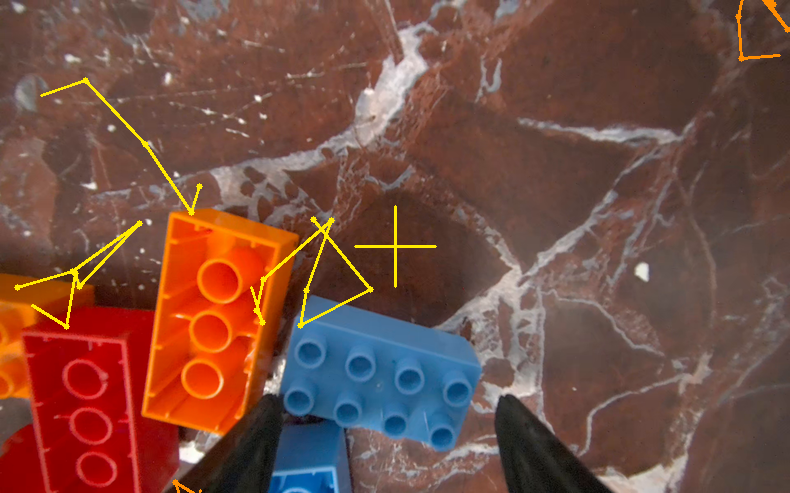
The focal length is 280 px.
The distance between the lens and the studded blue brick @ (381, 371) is 9 cm.
